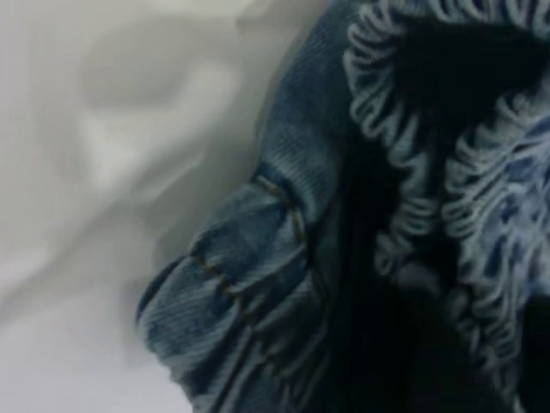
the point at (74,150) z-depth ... 0.114 m
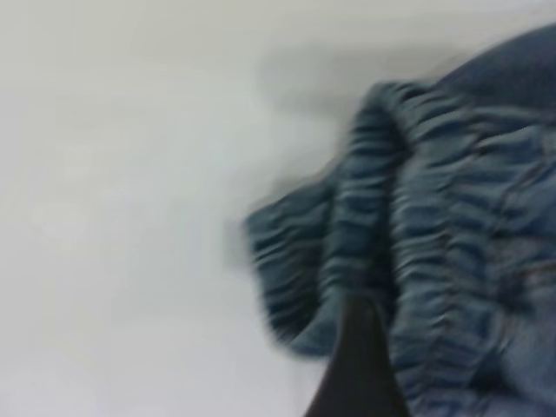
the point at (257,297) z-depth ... 0.246 m
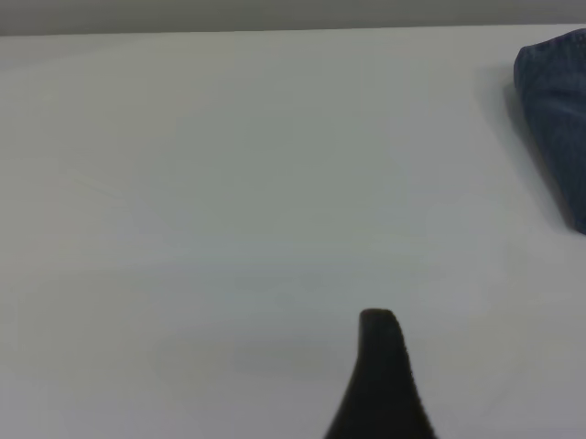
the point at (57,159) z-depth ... 0.594 m
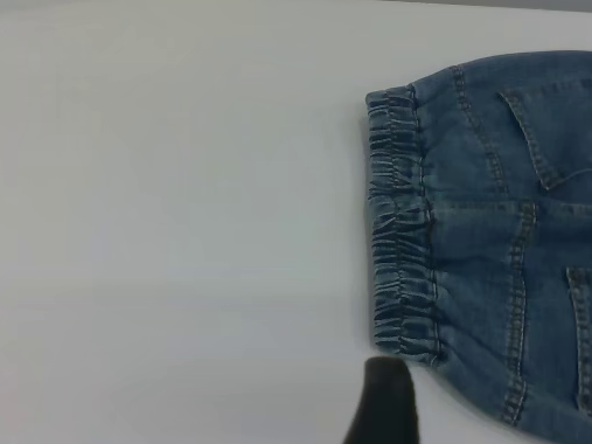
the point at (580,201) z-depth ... 0.559 m
